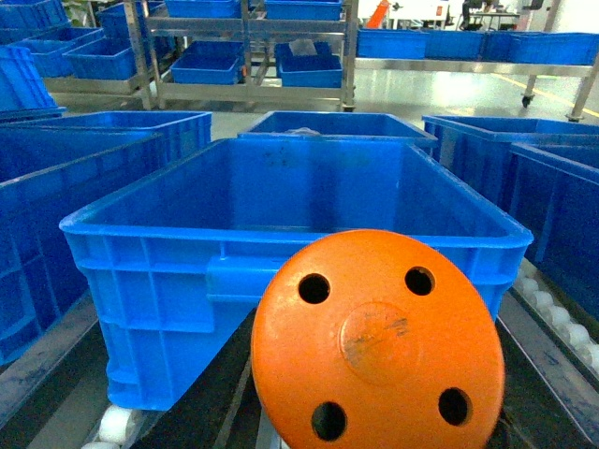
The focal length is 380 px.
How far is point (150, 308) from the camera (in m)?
0.266
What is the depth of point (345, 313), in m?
0.064
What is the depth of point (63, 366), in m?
0.329
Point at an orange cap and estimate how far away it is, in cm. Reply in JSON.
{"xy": [374, 347], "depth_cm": 6.2}
